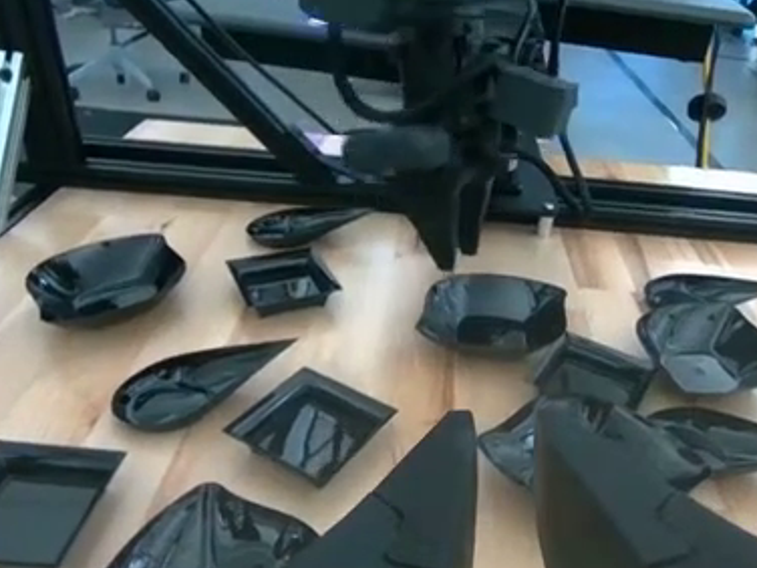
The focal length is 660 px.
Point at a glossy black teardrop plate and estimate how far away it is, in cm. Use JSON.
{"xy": [182, 387], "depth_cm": 34.6}
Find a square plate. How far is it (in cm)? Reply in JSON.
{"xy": [7, 518], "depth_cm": 27.4}
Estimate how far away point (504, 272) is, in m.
0.501
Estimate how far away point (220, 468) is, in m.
0.317
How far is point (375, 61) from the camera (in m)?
0.869
